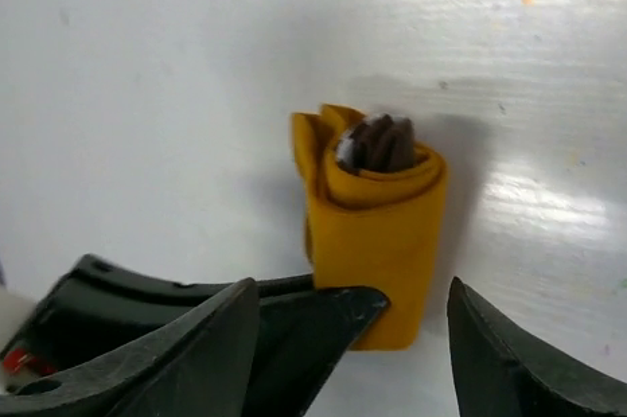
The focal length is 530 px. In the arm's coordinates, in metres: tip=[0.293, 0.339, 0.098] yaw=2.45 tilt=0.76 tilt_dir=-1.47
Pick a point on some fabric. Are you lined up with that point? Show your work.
Fabric: pixel (373, 229)
Spot straight below the gripper: (482, 210)
Error right in the image ≈ -0.023 m
Error up in the image ≈ 0.001 m
Image right, in the arm's axes = (cos(yaw), sin(yaw)) = (cos(2.45), sin(2.45)) = (-0.770, 0.638)
Image up, in the arm's axes = (-sin(yaw), cos(yaw)) = (-0.638, -0.770)
Move = error right * image right + error up * image up = -0.023 * (-0.770, 0.638) + 0.001 * (-0.638, -0.770) = (0.017, -0.015) m
New position = tip + move = (0.293, 0.339) + (0.017, -0.015) = (0.310, 0.324) m
Distance to move = sqrt(0.017^2 + (-0.015)^2) = 0.023 m
Lined up (within 0.02 m)? 0.023 >= 0.02, so no
